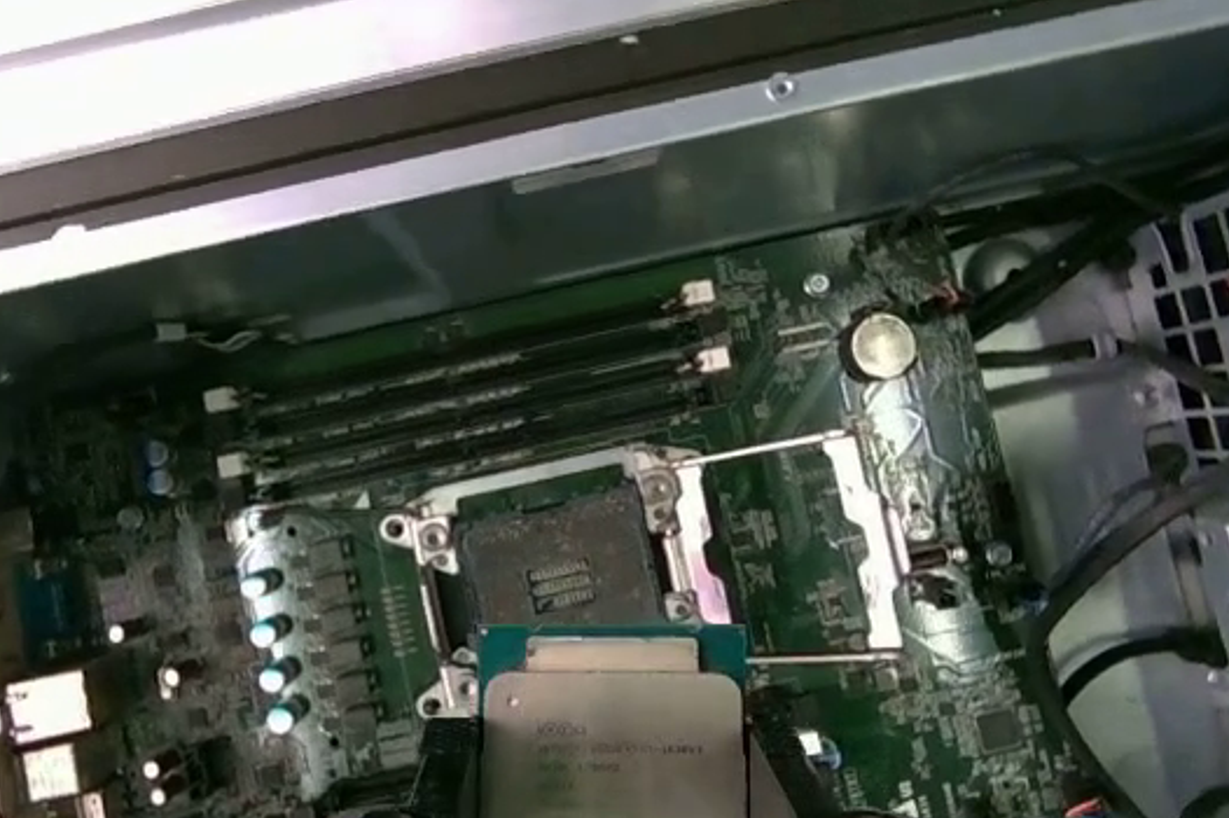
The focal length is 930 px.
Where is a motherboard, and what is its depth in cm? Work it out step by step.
Location: (286, 527)
Edges: (16, 579), (1020, 540)
Apparent size = sqrt((1020 - 16)^2 + (579 - 540)^2) = 1005 px
True size ≈ 31.0 cm
Distance from the camera = focal length * true size / apparent size = 930 * 31.0 / 1005 = 28.7 cm
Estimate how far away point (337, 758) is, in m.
0.285
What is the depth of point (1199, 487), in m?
0.220
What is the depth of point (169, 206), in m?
0.145
